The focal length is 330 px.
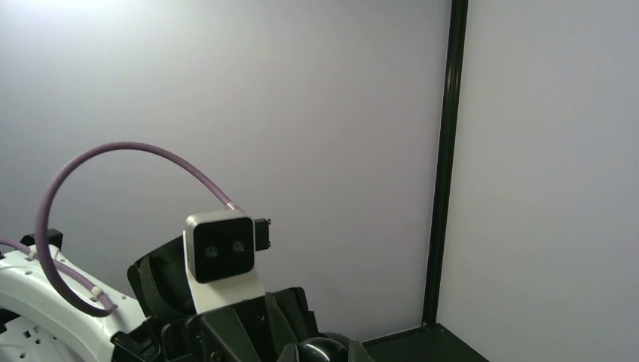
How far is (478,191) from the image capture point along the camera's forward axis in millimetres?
790

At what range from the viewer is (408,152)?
2.762 feet

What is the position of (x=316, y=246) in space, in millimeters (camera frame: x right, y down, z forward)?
(3, 154, 786)

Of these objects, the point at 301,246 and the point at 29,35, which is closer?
the point at 29,35

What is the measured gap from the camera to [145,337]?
29.1 centimetres

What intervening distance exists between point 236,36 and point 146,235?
1.447 feet

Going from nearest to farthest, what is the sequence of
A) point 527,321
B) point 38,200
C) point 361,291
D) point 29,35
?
point 29,35, point 38,200, point 527,321, point 361,291

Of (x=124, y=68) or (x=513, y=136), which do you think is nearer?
(x=124, y=68)

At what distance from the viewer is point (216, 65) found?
0.643 meters

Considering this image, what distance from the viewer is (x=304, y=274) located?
0.788 metres

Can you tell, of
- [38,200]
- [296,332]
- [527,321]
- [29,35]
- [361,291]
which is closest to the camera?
[296,332]

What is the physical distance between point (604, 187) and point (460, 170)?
1.049 feet

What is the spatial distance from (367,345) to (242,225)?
2.443 ft

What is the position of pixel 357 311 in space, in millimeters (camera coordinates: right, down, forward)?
(111, 343, 862)

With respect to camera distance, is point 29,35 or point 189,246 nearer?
point 189,246

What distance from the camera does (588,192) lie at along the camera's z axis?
1.869 feet

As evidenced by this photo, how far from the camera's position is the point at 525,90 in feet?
2.191

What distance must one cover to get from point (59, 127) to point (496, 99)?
2.883 feet

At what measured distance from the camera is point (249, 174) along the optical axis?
70.1 cm

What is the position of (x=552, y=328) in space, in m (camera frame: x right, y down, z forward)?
(0.468, 0.289, 0.638)

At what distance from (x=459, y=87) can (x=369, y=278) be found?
54.5cm

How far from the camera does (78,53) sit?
0.563 meters

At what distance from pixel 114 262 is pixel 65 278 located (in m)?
0.361
